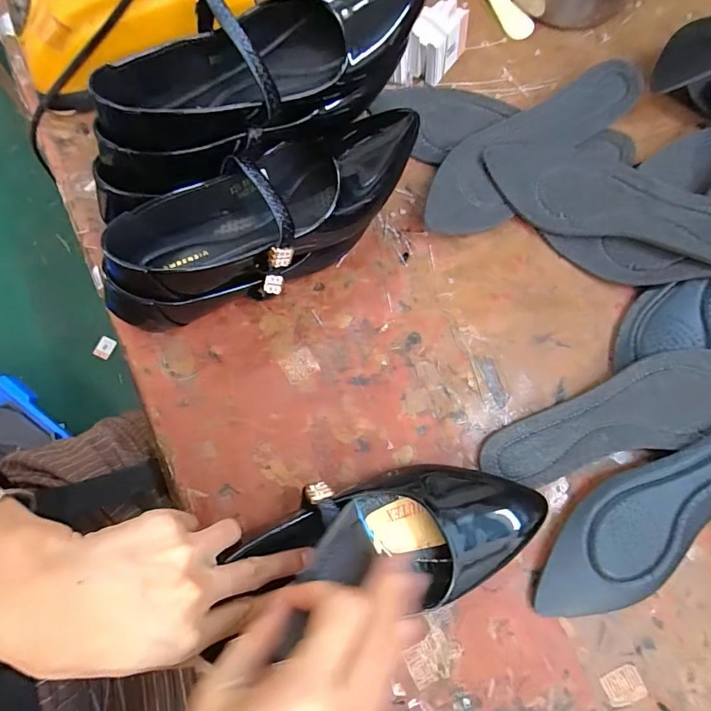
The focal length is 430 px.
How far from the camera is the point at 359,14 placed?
30.6 centimetres

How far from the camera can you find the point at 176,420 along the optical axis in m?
0.339

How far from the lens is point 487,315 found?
0.363 metres

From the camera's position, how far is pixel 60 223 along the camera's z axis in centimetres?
134.4

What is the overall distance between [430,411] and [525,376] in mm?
84

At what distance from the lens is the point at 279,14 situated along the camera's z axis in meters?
0.305

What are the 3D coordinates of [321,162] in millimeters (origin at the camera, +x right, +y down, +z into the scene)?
(-27, -154, 344)

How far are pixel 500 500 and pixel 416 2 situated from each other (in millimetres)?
351

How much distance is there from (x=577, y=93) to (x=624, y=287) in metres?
0.181

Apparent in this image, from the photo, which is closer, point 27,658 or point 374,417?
point 27,658

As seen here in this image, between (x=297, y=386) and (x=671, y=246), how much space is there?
32.4cm

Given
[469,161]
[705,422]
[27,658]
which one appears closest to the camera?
[27,658]

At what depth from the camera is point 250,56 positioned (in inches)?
10.96

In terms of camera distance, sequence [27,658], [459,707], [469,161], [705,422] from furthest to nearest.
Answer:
[469,161] → [705,422] → [459,707] → [27,658]

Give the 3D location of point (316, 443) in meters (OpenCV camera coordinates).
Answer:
(-0.030, 0.069, 0.336)

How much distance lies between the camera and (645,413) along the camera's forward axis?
332 millimetres

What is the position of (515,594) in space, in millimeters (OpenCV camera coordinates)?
(115, 172, 311)

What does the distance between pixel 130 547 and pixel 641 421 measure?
0.356 meters

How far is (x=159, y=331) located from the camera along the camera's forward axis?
352 mm

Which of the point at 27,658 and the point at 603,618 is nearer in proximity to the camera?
the point at 27,658

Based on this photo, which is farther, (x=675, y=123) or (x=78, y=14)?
(x=675, y=123)

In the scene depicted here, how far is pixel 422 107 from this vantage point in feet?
1.305

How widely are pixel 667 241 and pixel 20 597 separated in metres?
0.482
